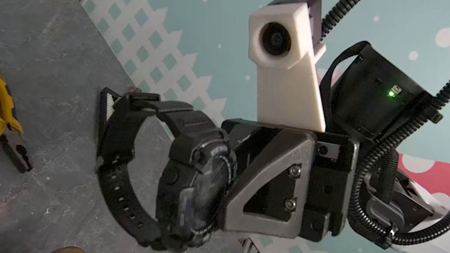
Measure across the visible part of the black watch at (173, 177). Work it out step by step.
Actual size ≈ 7.4 cm
Edge pixels: (97, 149), (224, 196)
Size in the image = √((224 - 97)² + (196 - 149)²) = 135 px
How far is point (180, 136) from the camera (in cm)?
13.6
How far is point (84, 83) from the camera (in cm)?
58.9
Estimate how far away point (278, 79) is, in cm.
20.8
